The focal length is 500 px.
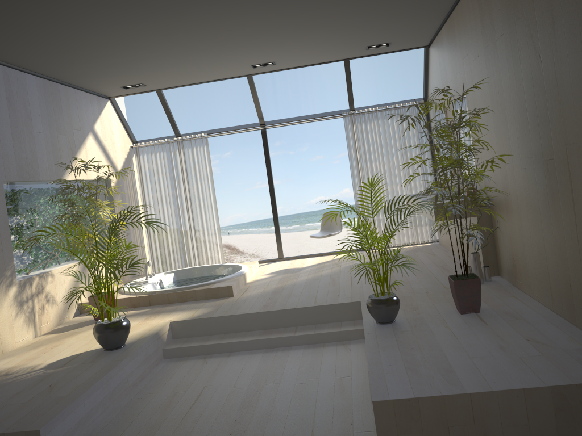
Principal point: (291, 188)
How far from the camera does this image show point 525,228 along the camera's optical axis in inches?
156

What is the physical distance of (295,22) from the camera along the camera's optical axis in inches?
199

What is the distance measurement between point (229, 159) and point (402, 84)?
649 centimetres

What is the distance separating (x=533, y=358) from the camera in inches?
112

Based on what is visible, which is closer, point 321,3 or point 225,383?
point 225,383

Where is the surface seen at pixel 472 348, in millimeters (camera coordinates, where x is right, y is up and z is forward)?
(1120, -993, 3112)

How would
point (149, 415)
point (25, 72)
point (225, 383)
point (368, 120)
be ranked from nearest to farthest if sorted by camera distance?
point (149, 415) < point (225, 383) < point (25, 72) < point (368, 120)

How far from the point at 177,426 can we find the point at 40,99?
4.02m

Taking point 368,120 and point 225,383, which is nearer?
point 225,383

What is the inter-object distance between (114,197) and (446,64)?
4.71 meters

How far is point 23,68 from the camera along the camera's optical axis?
17.5 ft

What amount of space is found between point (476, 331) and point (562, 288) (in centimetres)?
65

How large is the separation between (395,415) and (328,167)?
15445mm

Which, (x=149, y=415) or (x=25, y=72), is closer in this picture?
(x=149, y=415)

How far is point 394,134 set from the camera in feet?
24.3

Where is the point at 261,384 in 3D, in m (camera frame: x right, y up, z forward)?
(-0.22, -1.44, 3.67)

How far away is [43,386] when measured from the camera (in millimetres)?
3477

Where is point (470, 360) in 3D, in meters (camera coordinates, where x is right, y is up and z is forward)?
(1.04, -1.01, 2.92)

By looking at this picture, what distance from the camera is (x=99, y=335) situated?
407 centimetres

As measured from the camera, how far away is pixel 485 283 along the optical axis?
184 inches

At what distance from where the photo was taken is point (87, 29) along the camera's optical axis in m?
4.45

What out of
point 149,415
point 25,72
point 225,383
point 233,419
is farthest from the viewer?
point 25,72

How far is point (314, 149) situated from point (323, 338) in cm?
1378
